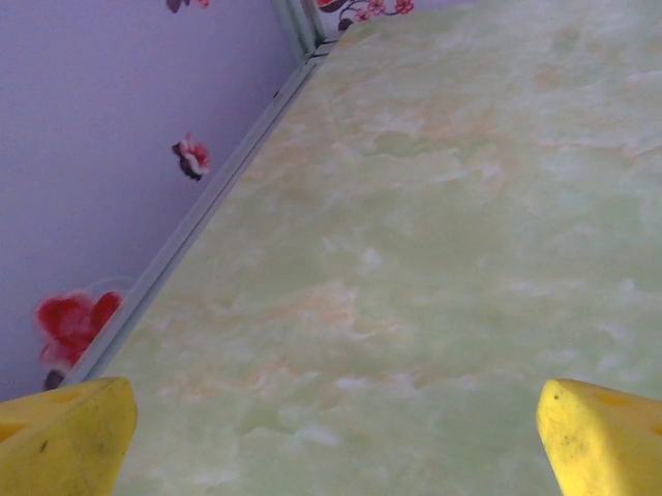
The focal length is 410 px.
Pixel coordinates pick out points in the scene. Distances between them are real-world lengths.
1. If I drew a straight line from the point at <488, 465> to the point at <417, 56>, how long would it be? Round it.
Close to 32 centimetres.
2. If I drew a straight line from the point at <450, 92> to the point at <333, 483>, how long would it be? Round it.
Close to 27 centimetres.
3. If I drew a straight line from the point at <209, 249> to the point at <450, 161>, how long would it be? Round it.
Close to 17 centimetres.
